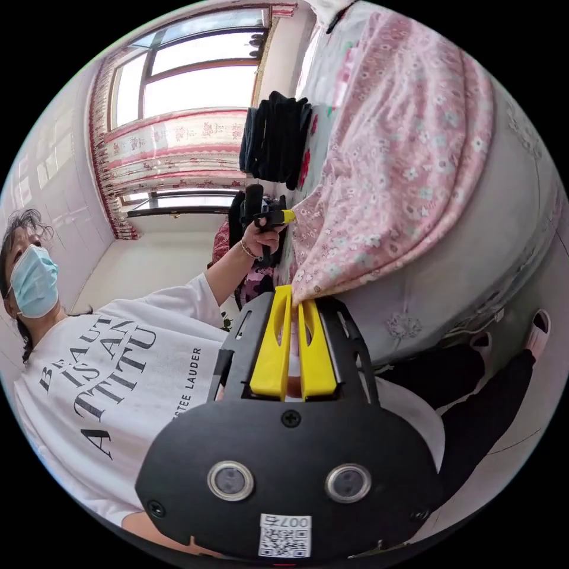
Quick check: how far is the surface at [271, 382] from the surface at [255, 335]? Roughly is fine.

roughly 26 mm

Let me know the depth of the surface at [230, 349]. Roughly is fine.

roughly 74 mm

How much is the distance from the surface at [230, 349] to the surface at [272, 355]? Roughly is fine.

roughly 21 mm

